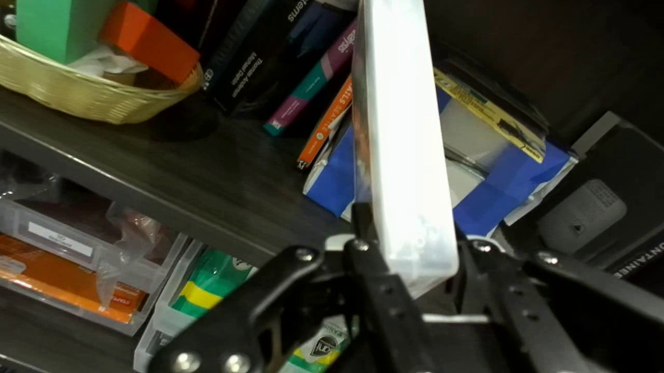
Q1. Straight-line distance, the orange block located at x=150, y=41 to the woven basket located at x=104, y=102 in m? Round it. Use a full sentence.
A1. The real-world distance between the orange block located at x=150, y=41 and the woven basket located at x=104, y=102 is approximately 0.07 m.

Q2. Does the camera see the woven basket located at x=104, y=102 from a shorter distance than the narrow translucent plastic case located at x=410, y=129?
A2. No

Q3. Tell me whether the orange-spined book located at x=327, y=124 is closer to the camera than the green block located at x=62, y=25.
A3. No

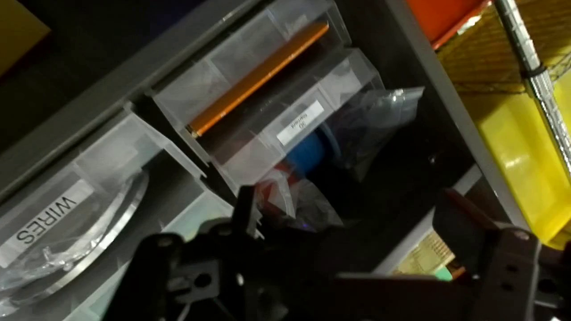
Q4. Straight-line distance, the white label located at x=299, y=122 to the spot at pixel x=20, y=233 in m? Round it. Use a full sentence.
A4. The real-world distance between the white label located at x=299, y=122 and the spot at pixel x=20, y=233 is approximately 0.34 m.

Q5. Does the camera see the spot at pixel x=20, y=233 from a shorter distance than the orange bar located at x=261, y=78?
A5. Yes

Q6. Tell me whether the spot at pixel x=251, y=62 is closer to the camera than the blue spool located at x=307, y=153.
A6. Yes

